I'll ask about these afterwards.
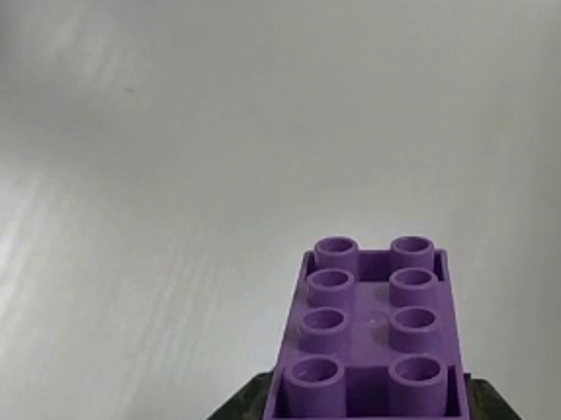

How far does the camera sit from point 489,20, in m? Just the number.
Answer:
0.409
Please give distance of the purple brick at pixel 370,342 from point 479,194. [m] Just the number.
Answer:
0.255
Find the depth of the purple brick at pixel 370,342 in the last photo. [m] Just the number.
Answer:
0.136
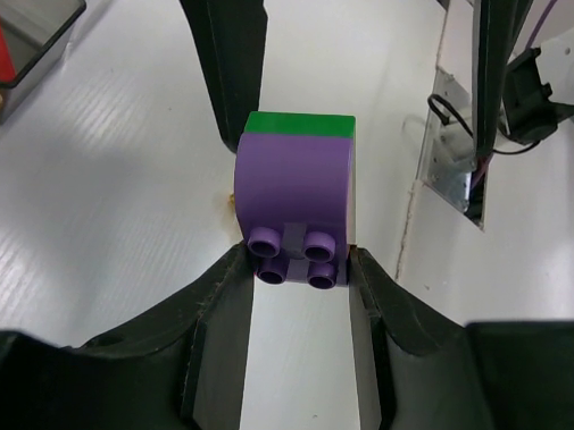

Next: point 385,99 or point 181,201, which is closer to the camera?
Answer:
point 181,201
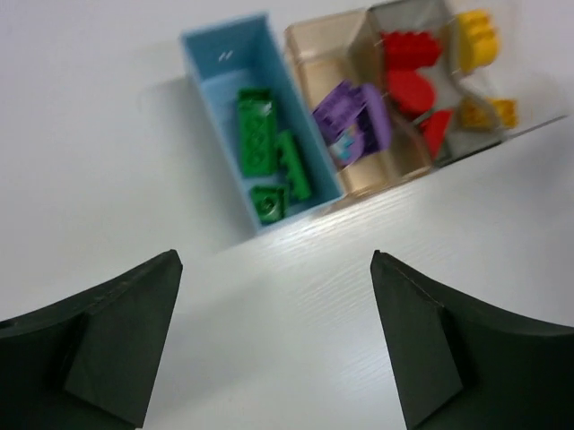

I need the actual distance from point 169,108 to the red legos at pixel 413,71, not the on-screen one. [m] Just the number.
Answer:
0.242
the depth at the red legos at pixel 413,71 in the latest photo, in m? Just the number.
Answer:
0.349
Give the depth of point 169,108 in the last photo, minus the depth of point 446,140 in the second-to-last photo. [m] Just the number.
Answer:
-0.228
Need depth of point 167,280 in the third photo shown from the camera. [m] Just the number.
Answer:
0.135
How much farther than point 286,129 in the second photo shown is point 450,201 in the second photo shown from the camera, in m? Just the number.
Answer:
0.418
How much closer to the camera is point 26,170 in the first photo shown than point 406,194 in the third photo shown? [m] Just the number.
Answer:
0.078
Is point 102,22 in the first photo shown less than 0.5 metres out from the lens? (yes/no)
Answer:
yes
